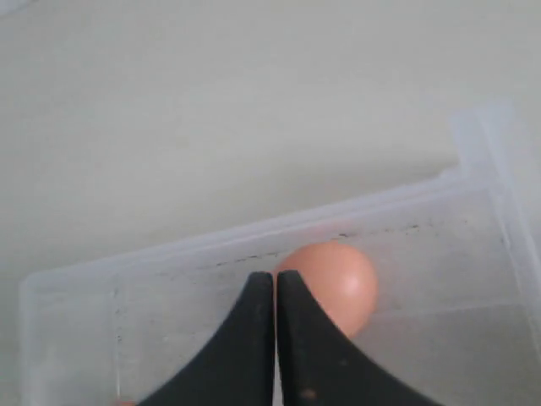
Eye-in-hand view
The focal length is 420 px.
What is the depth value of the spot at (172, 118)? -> The range from the camera to the spot at (172, 118) is 26.4 centimeters.
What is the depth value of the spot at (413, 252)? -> The range from the camera to the spot at (413, 252) is 19.8 centimeters.
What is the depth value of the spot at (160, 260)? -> The range from the camera to the spot at (160, 260) is 25.1 centimeters.
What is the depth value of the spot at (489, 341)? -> The range from the camera to the spot at (489, 341) is 18.3 centimeters.
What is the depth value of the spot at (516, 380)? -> The range from the camera to the spot at (516, 380) is 17.7 centimeters.
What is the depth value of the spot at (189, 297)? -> The range from the camera to the spot at (189, 297) is 24.0 centimeters.
